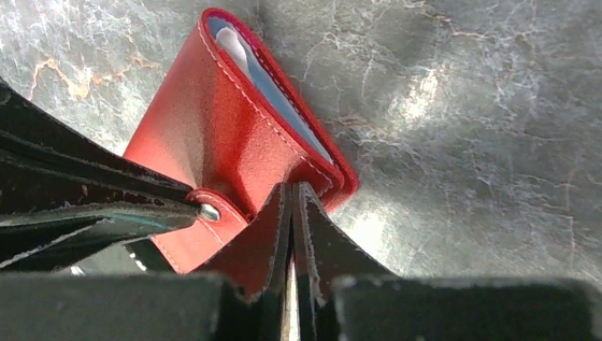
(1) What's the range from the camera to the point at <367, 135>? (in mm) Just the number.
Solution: 142
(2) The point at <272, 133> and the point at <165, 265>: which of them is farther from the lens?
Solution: point at <165, 265>
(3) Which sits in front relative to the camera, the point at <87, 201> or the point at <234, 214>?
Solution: point at <87, 201>
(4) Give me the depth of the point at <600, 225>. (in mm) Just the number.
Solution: 108
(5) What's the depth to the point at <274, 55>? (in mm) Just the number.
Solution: 155
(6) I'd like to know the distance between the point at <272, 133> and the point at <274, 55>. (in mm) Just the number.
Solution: 30
